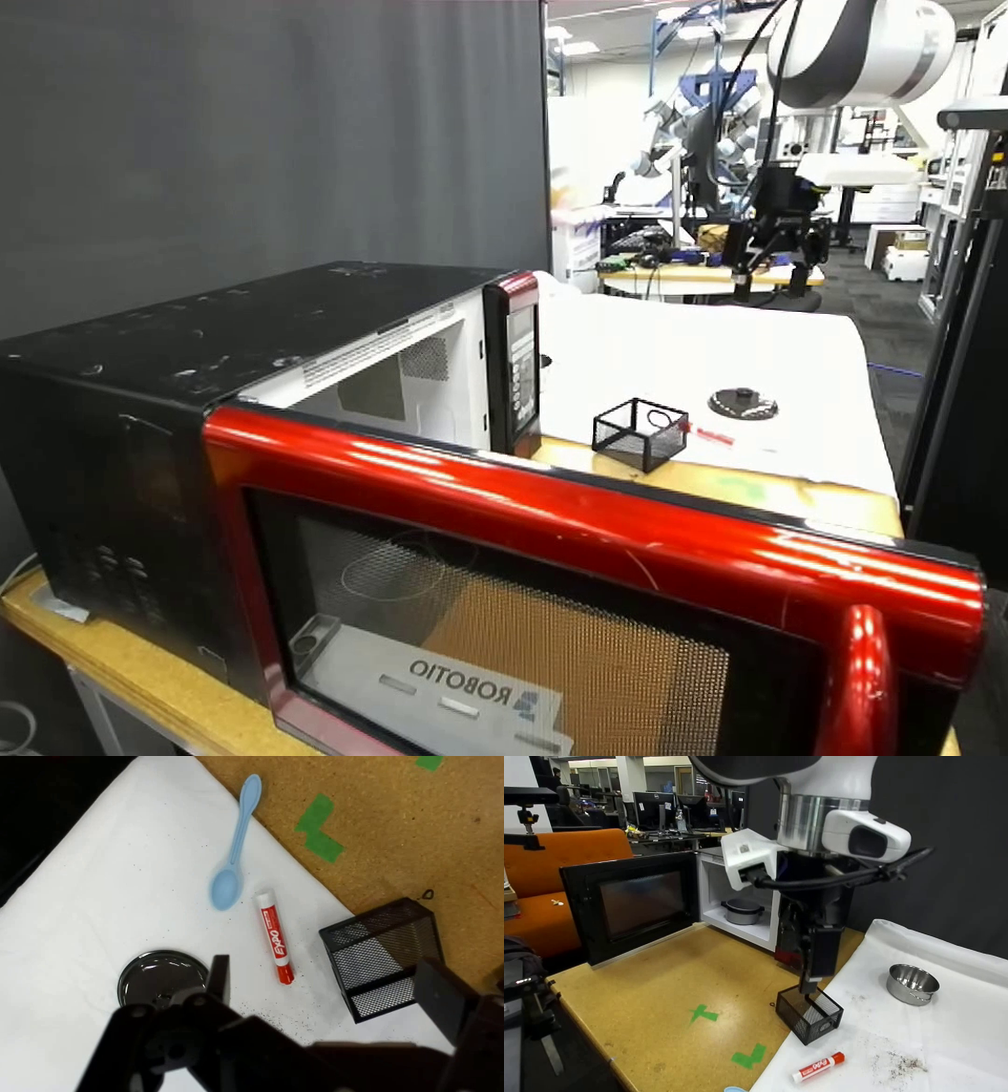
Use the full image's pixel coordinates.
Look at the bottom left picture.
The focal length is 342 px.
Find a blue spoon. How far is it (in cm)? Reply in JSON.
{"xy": [225, 889], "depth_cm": 38.5}
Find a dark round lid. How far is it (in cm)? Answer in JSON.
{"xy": [160, 975], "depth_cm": 41.8}
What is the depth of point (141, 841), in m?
0.37
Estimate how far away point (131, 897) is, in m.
0.39
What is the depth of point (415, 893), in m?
0.41
